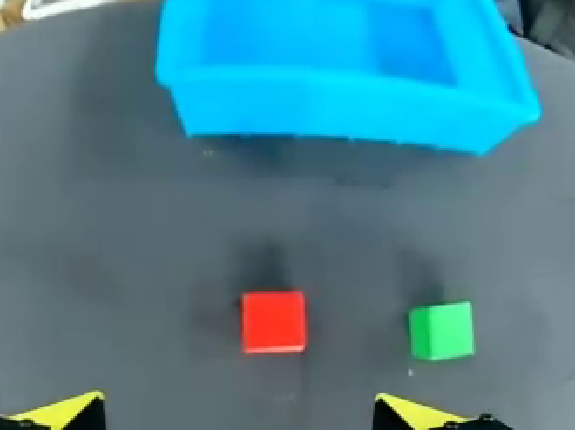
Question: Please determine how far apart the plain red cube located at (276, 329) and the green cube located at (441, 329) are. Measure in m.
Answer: 0.094 m.

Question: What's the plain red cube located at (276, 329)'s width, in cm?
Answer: 3.2 cm.

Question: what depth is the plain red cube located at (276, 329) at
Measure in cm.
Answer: 18.1 cm.

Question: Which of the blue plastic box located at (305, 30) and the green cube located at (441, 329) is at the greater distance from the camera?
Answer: The blue plastic box.

